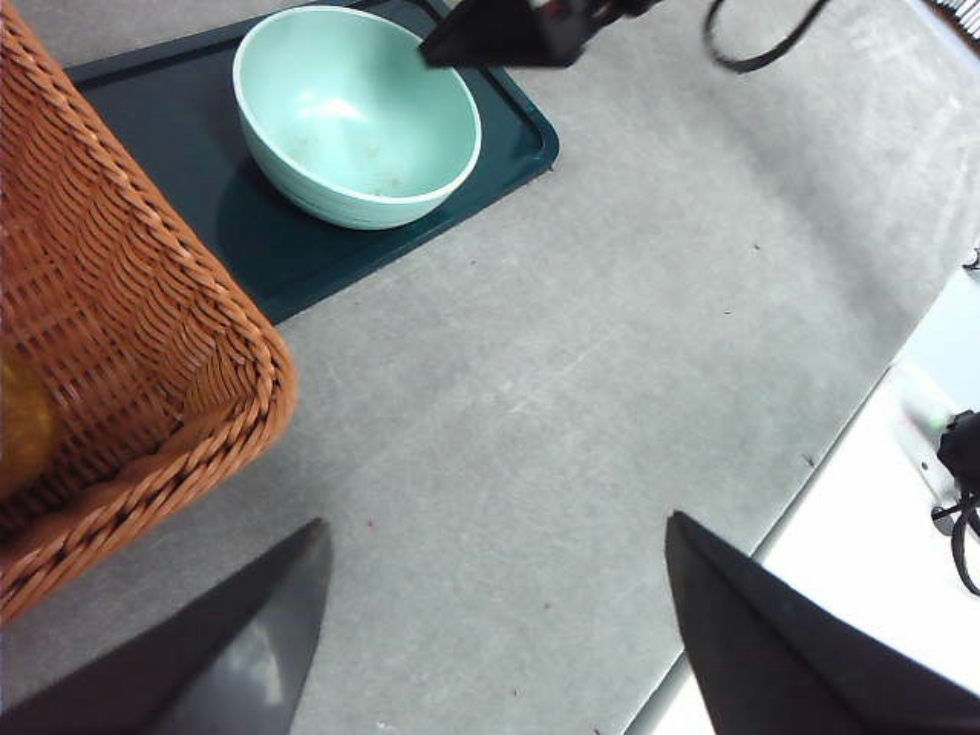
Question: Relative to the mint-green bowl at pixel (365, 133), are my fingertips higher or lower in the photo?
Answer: lower

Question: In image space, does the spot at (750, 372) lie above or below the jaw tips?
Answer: above

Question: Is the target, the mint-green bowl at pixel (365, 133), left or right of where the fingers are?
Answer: left

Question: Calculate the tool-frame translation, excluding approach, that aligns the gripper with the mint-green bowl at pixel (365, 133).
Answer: 79 mm to the left; 57 mm up

